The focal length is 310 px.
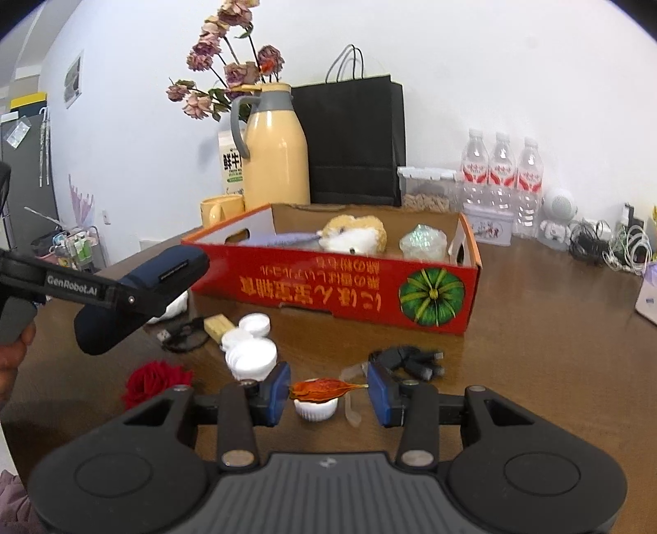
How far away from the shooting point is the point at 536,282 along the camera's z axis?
367 mm

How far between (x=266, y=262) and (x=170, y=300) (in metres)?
0.104

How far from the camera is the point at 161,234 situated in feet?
3.853

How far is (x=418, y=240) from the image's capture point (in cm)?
36.5

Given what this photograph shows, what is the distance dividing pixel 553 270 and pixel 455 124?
385mm

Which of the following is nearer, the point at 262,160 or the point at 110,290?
the point at 110,290

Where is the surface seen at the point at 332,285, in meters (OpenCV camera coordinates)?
(0.003, -0.010, 0.286)

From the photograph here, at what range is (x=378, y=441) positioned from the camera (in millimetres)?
173

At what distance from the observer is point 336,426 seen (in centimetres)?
18.6

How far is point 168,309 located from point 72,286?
0.187 metres

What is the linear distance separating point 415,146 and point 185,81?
63.5 centimetres

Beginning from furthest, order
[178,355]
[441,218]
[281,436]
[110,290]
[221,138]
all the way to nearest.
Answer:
[221,138] → [441,218] → [178,355] → [281,436] → [110,290]

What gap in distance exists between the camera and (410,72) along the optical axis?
546mm

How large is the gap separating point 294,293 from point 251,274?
0.165 feet

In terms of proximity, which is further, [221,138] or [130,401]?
[221,138]

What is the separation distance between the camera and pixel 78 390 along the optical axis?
0.200m

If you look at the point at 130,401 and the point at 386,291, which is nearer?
the point at 130,401

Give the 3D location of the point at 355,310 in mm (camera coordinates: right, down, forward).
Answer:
(25, 14, 293)

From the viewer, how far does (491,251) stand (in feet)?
1.584

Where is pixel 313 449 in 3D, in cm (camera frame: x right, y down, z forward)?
(-1.0, 9.3, 17.0)

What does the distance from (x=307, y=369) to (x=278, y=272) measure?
0.355 ft

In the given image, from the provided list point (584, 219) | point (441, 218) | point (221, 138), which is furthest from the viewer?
point (221, 138)

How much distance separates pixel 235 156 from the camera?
2.137ft
